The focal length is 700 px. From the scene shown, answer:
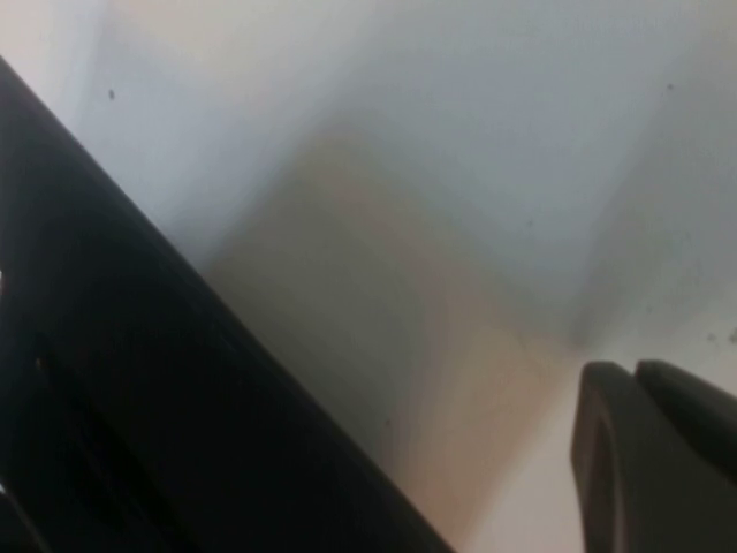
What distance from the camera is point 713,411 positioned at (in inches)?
3.70

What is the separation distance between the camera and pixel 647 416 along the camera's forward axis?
3.67 inches
